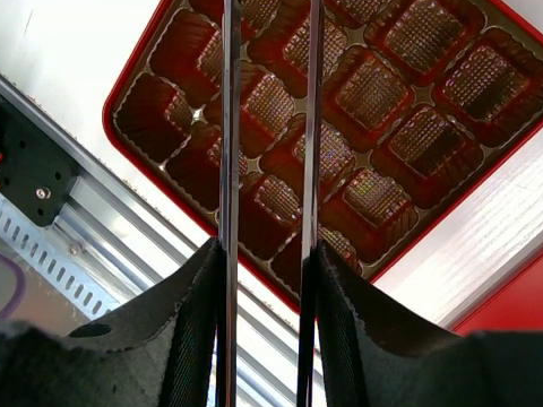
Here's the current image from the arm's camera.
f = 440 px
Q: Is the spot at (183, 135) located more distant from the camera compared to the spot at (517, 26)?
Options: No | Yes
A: Yes
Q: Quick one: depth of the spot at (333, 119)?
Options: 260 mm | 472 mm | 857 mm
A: 260 mm
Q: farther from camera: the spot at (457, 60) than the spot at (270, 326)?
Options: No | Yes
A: No
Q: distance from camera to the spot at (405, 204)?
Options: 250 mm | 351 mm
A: 250 mm
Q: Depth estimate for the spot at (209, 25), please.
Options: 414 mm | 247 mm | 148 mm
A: 247 mm
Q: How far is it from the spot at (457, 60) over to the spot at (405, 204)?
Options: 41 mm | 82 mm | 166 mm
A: 82 mm
